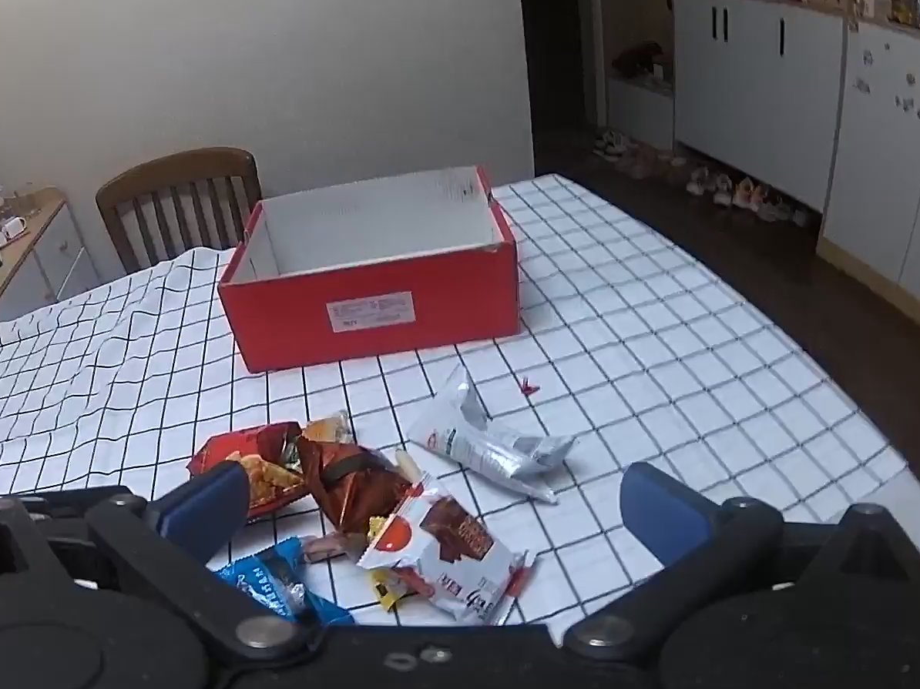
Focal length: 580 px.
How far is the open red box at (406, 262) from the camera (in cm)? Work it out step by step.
Real size: about 27.3 cm
Edges: (219, 290), (515, 246)
Apparent size = sqrt((515 - 219)^2 + (290 - 246)^2) = 299 px
Distance from the camera = focal length * real size / apparent size = 580 * 27.3 / 299 = 53.0 cm
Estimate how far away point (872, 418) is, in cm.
126.8
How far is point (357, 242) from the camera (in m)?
0.712
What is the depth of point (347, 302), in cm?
52.3
